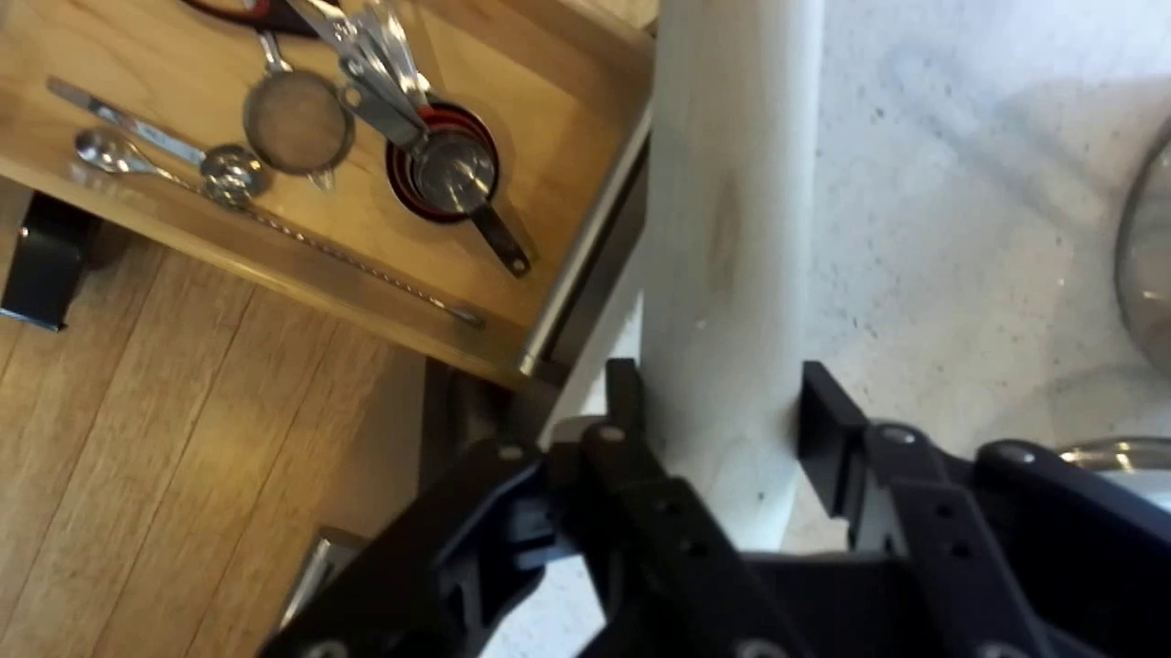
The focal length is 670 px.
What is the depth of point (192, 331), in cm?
112.5
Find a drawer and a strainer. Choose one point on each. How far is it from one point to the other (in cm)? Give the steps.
Drawer: at (566, 119), depth: about 55.8 cm
Strainer: at (298, 121), depth: about 50.2 cm
Difference in the image plane: about 19.9 cm
Depth difference = 55.8 - 50.2 = 5.6 cm
Straight-line distance = sqrt(difference in the image plane^2 + depth difference^2) = sqrt(19.9^2 + 5.6^2) = 20.7 cm
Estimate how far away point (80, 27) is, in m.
0.465
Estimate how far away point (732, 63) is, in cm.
13.8
